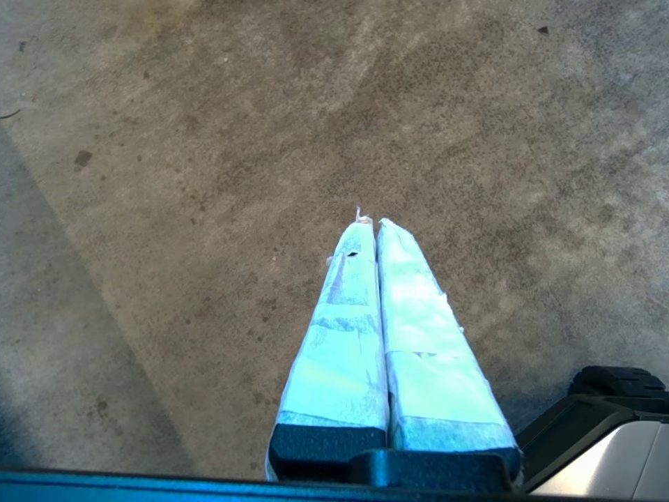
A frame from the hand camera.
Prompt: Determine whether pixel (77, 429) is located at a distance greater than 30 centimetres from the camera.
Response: Yes

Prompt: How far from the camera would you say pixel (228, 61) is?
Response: 60.0 centimetres

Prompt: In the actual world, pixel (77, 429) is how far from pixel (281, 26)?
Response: 59.2 centimetres

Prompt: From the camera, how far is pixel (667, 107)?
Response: 60.3 centimetres

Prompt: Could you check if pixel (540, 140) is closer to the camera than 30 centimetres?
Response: No

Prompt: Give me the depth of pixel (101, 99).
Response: 59.7 centimetres

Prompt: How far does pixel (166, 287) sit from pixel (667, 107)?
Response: 70.3 centimetres

